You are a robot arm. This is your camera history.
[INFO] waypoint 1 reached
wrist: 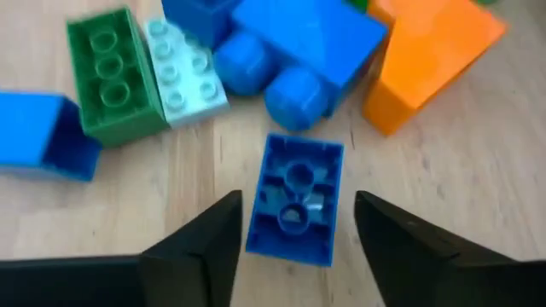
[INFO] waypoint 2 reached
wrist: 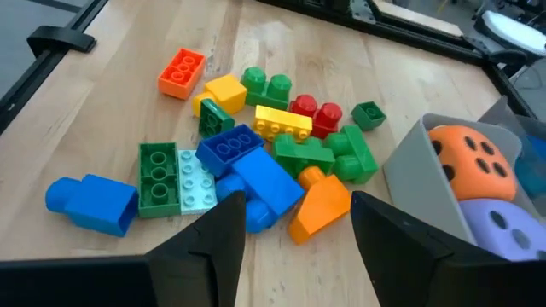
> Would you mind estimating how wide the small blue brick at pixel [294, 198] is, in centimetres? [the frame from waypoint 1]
3.0 centimeters
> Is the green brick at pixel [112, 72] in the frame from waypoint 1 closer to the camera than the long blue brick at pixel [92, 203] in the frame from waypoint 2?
yes
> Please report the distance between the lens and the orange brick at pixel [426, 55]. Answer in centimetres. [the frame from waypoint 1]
11.4 centimeters
